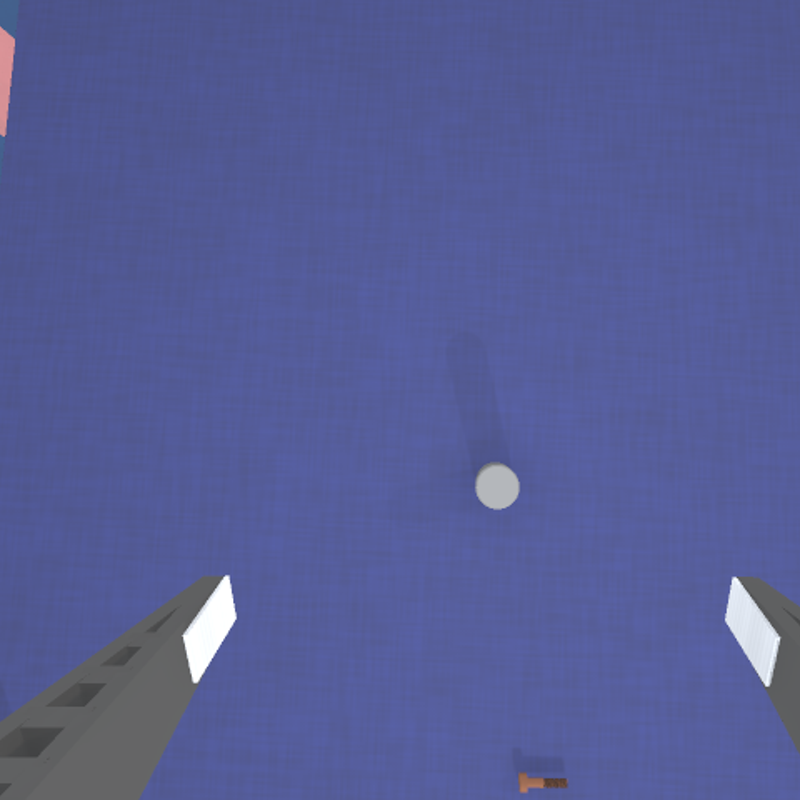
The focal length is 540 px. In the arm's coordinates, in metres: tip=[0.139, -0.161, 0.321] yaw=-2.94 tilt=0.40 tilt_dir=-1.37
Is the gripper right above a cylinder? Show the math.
Cylinder: pixel (497, 485)
Spot straight below the gripper: (478, 492)
Error right in the image ≈ 0.013 m
Error up in the image ≈ 0.003 m
Image right, in the arm's axes = (cos(yaw), sin(yaw)) = (cos(-2.94), sin(-2.94)) = (-0.980, -0.200)
Image up, in the arm's axes = (-sin(yaw), cos(yaw)) = (0.200, -0.980)
Move = error right · image right + error up · image up = 0.013 · (-0.980, -0.200) + 0.003 · (0.200, -0.980) = (-0.012, -0.006) m
New position = tip + move = (0.139, -0.161) + (-0.012, -0.006) = (0.127, -0.167) m
Length of the move = √((-0.012)² + (-0.006)²) = 0.013 m
Lined up (within 0.02 m)? 0.013 < 0.02, so yes
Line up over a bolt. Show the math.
Bolt: pixel (539, 782)
Spot straight below the gripper: (478, 492)
Error right in the image ≈ 0.041 m
Error up in the image ≈ -0.206 m
Image right, in the arm's axes = (cos(yaw), sin(yaw)) = (cos(-2.94), sin(-2.94)) = (-0.980, -0.200)
Image up, in the arm's axes = (-sin(yaw), cos(yaw)) = (0.200, -0.980)
Move = error right · image right + error up · image up = 0.041 · (-0.980, -0.200) + (-0.206) · (0.200, -0.980) = (-0.081, 0.194) m
New position = tip + move = (0.139, -0.161) + (-0.081, 0.194) = (0.058, 0.033) m
Length of the move = √((-0.081)² + 0.194²) = 0.210 m
Lined up to begin with (within 0.02 m)? 0.210 ≥ 0.02, so no
